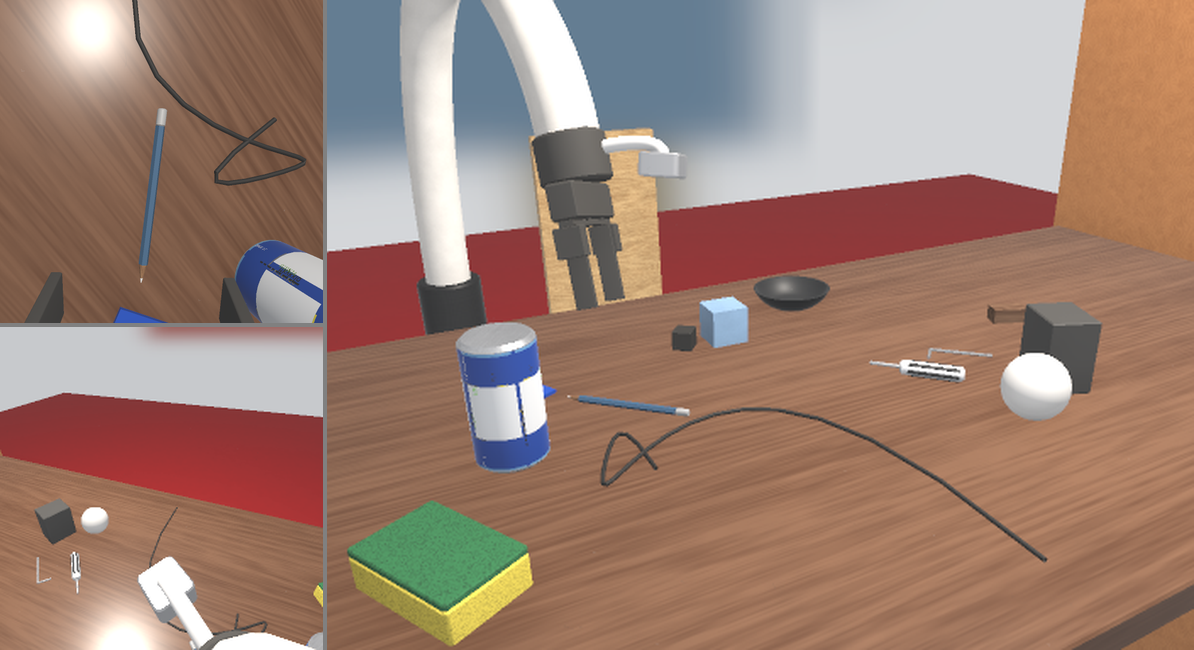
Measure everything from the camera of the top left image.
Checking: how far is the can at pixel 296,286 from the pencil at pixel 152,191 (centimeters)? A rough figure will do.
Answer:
12
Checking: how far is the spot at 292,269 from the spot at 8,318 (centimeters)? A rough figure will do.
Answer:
21
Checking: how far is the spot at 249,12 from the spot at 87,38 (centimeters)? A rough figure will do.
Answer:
14
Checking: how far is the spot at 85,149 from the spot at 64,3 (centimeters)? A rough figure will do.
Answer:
11
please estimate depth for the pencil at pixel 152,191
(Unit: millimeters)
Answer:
228
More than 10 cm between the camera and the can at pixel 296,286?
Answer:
yep
